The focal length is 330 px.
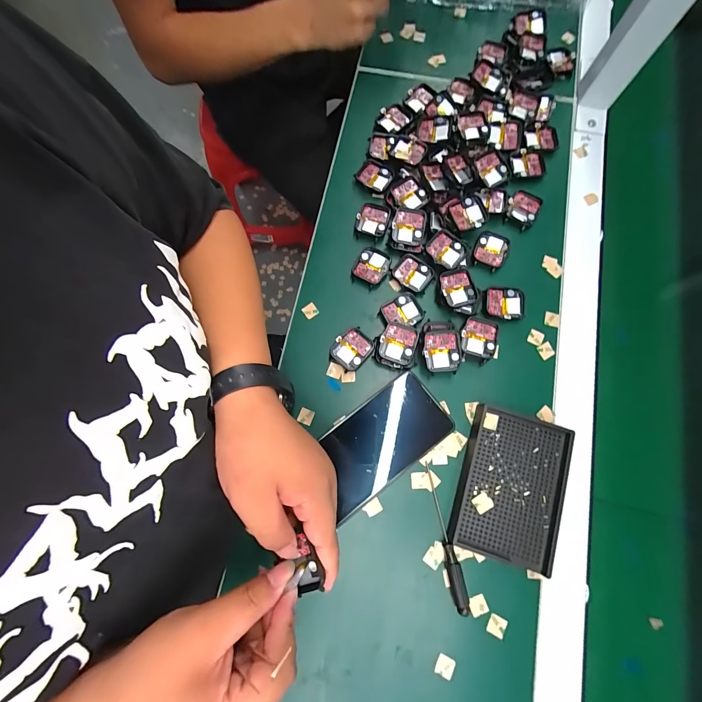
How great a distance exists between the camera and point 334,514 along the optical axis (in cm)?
23.6

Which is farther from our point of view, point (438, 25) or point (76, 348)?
point (438, 25)

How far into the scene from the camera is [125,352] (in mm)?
181

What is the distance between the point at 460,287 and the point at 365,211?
0.148 metres

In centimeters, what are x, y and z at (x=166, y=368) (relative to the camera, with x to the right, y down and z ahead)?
(-11.4, 1.1, 20.5)

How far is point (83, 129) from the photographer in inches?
7.23

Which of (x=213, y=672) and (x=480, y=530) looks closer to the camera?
(x=213, y=672)

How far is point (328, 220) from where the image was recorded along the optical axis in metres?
0.410

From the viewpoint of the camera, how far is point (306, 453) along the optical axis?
0.791ft

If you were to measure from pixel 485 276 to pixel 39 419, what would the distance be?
39.7 centimetres

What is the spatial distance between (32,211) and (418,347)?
1.007 feet

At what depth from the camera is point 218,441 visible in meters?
0.234

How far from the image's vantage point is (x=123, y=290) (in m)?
0.181

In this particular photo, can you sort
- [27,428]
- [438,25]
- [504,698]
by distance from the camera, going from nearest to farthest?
[27,428], [504,698], [438,25]

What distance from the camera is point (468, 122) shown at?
40.9 centimetres

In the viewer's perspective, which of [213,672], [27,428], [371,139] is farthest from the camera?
[371,139]

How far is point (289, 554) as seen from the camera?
244 millimetres

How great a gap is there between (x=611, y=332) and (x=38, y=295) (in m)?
0.681

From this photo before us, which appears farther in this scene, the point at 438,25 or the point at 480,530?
the point at 438,25

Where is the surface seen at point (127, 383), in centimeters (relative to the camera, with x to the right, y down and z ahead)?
(-12.4, 1.8, 18.4)

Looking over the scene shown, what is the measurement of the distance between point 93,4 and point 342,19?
1.082 feet

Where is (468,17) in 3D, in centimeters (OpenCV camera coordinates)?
(17.3, -49.1, 48.8)

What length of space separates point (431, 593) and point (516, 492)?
0.416ft
